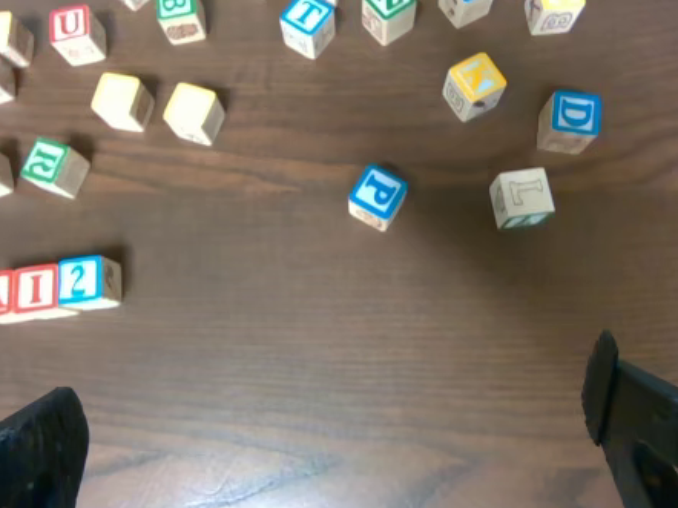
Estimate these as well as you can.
What is the lateral distance, with direction, from the gripper tips to the cube at x=520, y=188?
(A) left by 12.5 centimetres
(B) right by 12.5 centimetres
B
Per the end effector's camera, does it need to go up or down to point at the yellow block at x=476, y=74?
(A) down
(B) up
B
Based on this wrist cam shot, is the yellow block at x=476, y=74 left of where the TCP is now?
(A) No
(B) Yes
A
Along the approach axis only, how far from the fingertips to the yellow block at x=476, y=74?
(A) 7.9 centimetres
(B) 28.6 centimetres
(C) 54.3 centimetres
(D) 15.1 centimetres
B
From this vantage point, how far off is the cube at x=520, y=188?
(A) 15.1 centimetres
(B) 67.5 centimetres
(C) 142.9 centimetres
(D) 31.9 centimetres
D
